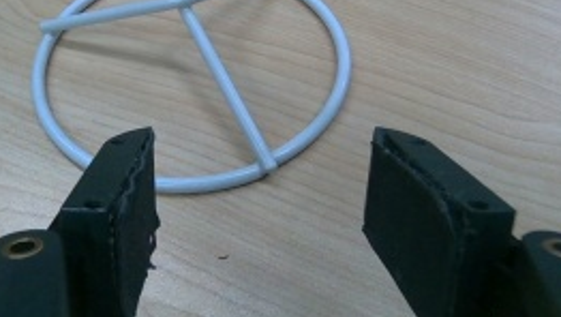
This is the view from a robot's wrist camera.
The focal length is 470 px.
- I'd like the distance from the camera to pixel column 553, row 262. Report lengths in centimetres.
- Pixel column 553, row 262 sits about 6.9 cm away.
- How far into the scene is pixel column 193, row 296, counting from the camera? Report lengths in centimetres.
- It's 14.4 cm away.
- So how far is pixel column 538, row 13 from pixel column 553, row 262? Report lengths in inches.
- Approximately 7.8 in.
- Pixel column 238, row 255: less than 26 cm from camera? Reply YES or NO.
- YES
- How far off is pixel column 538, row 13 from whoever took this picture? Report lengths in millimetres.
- About 230 mm.
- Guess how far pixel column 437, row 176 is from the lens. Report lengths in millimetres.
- Maybe 83 mm.
